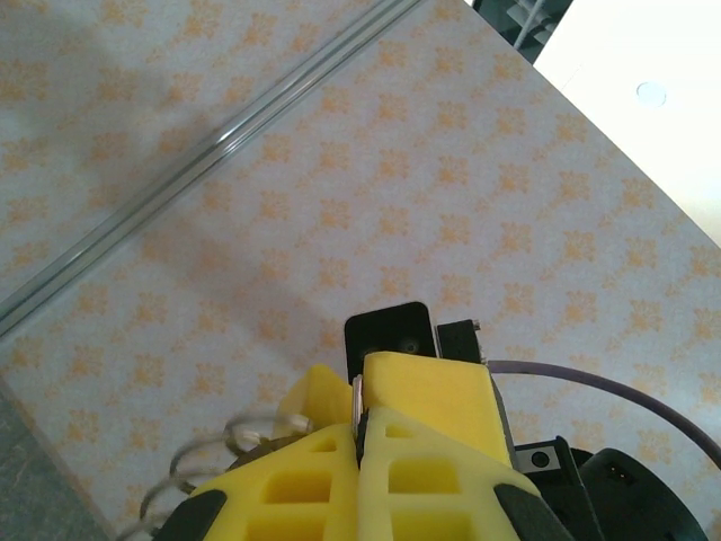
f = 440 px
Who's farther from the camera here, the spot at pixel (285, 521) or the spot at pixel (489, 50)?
the spot at pixel (489, 50)
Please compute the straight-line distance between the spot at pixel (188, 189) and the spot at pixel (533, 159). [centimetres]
roughly 54.5 centimeters
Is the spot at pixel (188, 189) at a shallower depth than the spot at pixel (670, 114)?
yes
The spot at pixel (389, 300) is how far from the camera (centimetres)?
roughly 67.6 centimeters
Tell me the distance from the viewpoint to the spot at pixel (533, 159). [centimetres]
roughly 69.6 centimeters
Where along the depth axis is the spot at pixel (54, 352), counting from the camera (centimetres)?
roughly 67.0 centimeters
